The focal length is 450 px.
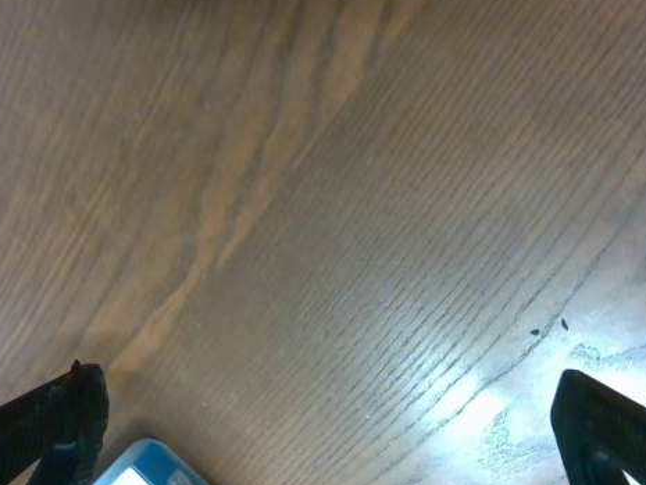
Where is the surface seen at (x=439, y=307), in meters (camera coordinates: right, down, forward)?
(0.065, 0.036, 0.250)

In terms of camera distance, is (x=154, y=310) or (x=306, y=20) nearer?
(x=306, y=20)

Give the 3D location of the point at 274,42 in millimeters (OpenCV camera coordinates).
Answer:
(-25, -105, 236)

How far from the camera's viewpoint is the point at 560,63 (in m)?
0.211

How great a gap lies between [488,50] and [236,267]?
0.178 meters

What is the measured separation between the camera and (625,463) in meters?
0.073

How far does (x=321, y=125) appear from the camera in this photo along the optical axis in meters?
0.241

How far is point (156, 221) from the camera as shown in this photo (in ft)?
0.897

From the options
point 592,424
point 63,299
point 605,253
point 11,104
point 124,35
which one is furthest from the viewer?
point 63,299

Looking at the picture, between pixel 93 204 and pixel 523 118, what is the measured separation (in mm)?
251

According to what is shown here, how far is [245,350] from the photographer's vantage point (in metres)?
0.282

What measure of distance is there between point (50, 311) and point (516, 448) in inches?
12.12

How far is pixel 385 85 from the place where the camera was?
0.230 metres

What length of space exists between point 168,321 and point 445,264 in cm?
17.4

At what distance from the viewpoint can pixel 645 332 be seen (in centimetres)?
23.1

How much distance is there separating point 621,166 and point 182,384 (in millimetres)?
283

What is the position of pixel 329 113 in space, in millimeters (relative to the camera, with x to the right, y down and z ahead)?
(4, -68, 238)

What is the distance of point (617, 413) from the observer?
75 millimetres

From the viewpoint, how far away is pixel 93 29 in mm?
254

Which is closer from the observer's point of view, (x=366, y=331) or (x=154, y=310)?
(x=366, y=331)

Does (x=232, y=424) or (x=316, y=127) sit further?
(x=232, y=424)

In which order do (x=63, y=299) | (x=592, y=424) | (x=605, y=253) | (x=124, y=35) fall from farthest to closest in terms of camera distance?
1. (x=63, y=299)
2. (x=124, y=35)
3. (x=605, y=253)
4. (x=592, y=424)

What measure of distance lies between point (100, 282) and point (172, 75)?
0.139 m
